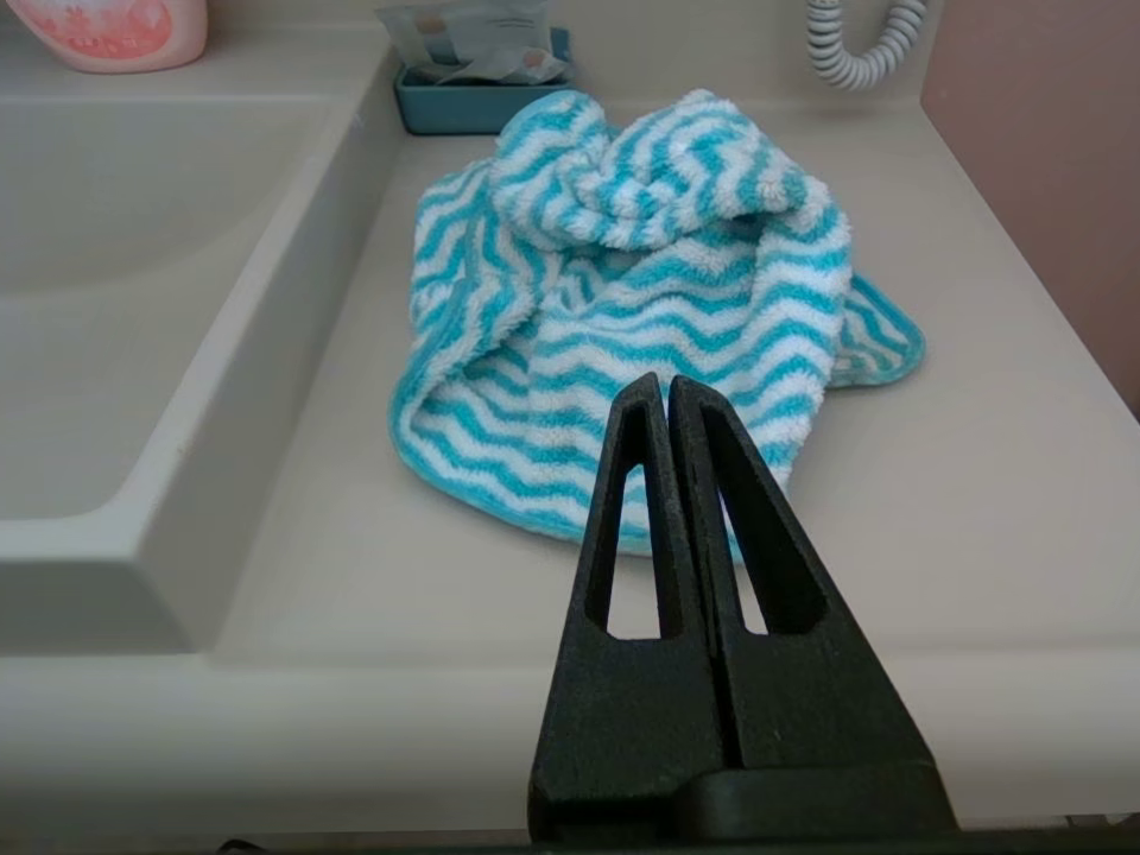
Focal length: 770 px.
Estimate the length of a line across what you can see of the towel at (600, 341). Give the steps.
Actual size ~ 19.1 cm
Endpoints: (430, 484), (804, 172)
Size in pixels = sqrt((804 - 430)**2 + (484 - 172)**2) = 487 px
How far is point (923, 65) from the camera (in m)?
0.493
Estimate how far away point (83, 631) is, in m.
0.242
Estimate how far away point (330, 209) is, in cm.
37.8
